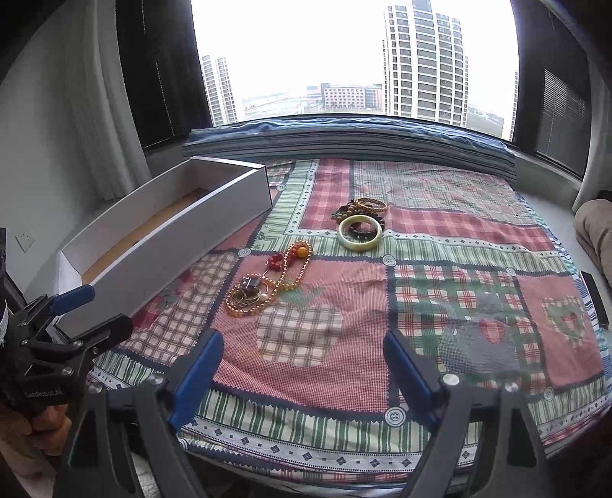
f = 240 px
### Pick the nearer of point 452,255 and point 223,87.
Point 452,255

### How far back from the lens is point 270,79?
675 mm

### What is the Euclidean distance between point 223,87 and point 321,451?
1094 mm

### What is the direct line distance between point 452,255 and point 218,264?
408 mm

